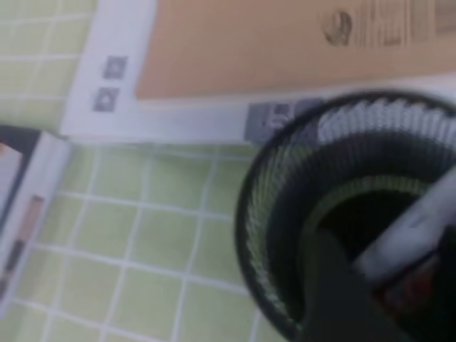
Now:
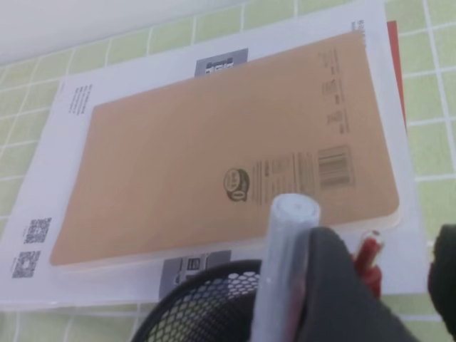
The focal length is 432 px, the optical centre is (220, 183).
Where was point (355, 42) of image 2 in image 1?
out of view
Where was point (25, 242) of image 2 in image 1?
[102, 78]
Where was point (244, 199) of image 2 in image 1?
[346, 43]
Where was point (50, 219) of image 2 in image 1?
[127, 57]
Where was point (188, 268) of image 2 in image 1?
[275, 112]
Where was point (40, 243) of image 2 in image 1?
[119, 80]
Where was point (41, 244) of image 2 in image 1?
[120, 80]
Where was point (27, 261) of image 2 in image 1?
[106, 96]
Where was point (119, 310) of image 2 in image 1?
[197, 151]
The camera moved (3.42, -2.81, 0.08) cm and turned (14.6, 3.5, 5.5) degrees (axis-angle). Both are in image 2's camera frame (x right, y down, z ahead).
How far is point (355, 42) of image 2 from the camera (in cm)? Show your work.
Match in image 1: out of view, so can't triangulate
Estimated depth: about 30.1 cm
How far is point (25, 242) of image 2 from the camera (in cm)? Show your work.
Match in image 1: (102, 78)
Lens distortion: small
With the camera's turn undone = (102, 78) rotated by (-14.6, -3.5, -5.5) degrees = (72, 202)
Disparity in x = 72 - 25 = 47 px
Pixels from centre = 72 - 220 = -148 px
Depth = (focal length * move right - pixels from centre * move ahead) / disparity = (432 * 3.42 - (-148) * 0.08) / 47 = (1477.44 - (-11.84)) / 47 = 1489.28 / 47 = 31.7 cm
